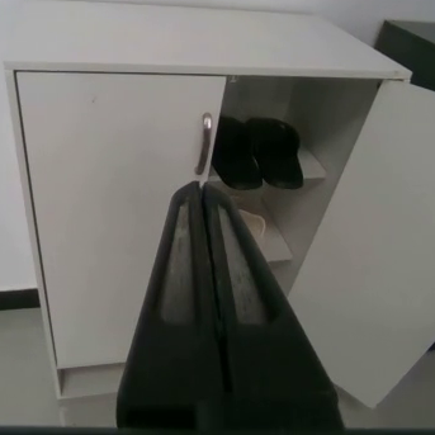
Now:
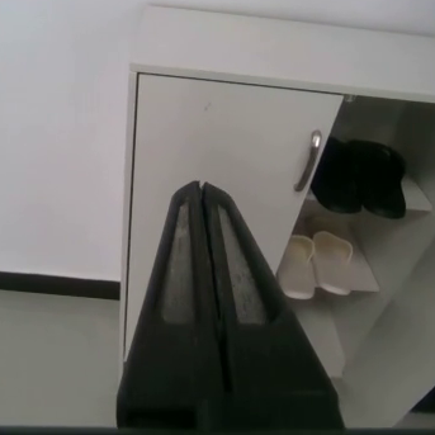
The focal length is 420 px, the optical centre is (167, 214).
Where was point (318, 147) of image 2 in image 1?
[211, 129]
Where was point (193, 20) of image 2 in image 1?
[75, 12]
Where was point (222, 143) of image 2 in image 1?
[116, 135]
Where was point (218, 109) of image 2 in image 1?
[106, 101]
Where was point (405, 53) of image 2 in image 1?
[283, 32]
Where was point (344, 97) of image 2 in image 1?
[227, 77]
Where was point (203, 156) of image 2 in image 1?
[99, 150]
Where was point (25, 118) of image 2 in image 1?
out of view
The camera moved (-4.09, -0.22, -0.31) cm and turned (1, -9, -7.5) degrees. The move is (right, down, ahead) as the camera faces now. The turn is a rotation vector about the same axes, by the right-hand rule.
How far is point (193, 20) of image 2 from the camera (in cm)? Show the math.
In image 1: (75, 12)
Lens distortion: small
Without the rotation = (75, 12) rotated by (-1, 9, 7.5) degrees = (168, 18)
Disparity in x = 168 − 193 = -25 px
Pixels from centre = 168 − 167 = 1 px
Depth = (focal length × move right − pixels from centre × move ahead) ÷ disparity = (420 × (-4.09) − 1 × (-0.31)) ÷ (-25) = (-1717.8 − (-0.31)) ÷ (-25) = -1717.49 ÷ (-25) = 68.7 cm
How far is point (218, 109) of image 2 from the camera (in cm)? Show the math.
In image 1: (106, 101)
Lens distortion: small
Without the rotation = (106, 101) rotated by (-1, 9, 7.5) degrees = (187, 107)
Disparity in x = 187 − 218 = -31 px
Pixels from centre = 187 − 167 = 20 px
Depth = (focal length × move right − pixels from centre × move ahead) ÷ disparity = (420 × (-4.09) − 20 × (-0.31)) ÷ (-31) = (-1717.8 − (-6.2)) ÷ (-31) = -1711.6 ÷ (-31) = 55.2 cm
